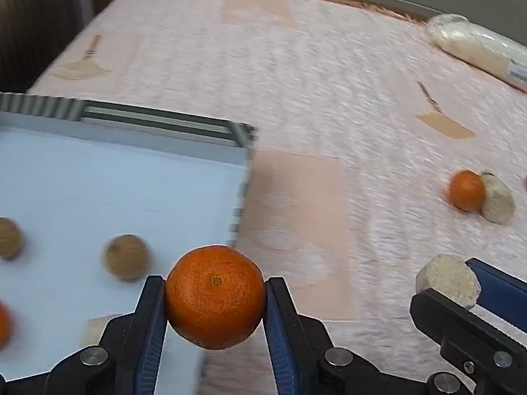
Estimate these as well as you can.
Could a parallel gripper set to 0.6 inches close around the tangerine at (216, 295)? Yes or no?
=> no
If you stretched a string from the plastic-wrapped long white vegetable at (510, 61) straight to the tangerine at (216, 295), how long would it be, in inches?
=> 22.8
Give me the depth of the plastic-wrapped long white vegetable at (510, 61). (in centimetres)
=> 38.7
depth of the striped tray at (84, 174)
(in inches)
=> 9.8
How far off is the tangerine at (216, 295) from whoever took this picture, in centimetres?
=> 10.7
